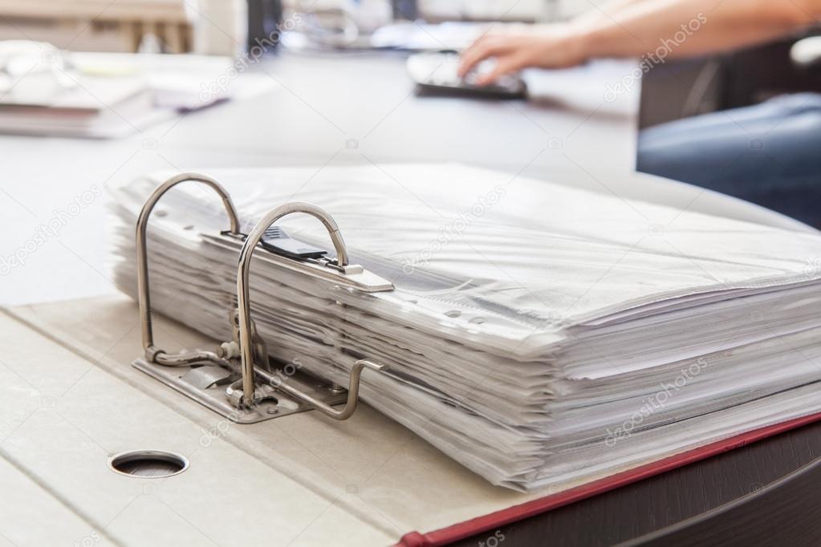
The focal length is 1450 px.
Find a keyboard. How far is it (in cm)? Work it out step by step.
Location: (451, 82)
Opposite edges: (407, 68), (526, 90)
Span in pixels = √((526 − 407)² + (90 − 68)²) = 121 px
Actual span ≈ 17.0 cm
Distance = focal length × actual span ÷ span in pixels = 1450 × 17.0 ÷ 121 = 203.7 cm
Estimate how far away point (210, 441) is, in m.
0.91
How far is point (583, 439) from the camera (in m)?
0.88
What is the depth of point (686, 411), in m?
0.91
